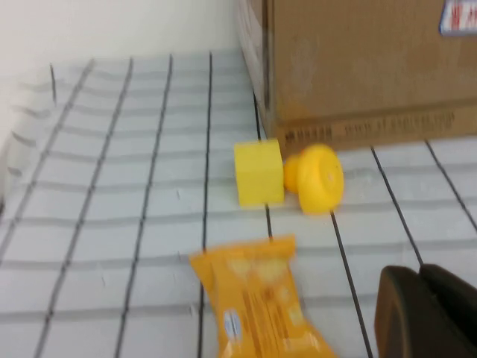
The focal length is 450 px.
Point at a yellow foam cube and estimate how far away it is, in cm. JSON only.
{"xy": [258, 164], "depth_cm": 33.3}
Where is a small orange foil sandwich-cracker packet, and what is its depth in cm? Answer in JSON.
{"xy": [246, 277], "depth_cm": 26.5}
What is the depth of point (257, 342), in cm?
23.8
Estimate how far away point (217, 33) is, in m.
0.55
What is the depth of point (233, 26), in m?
0.54
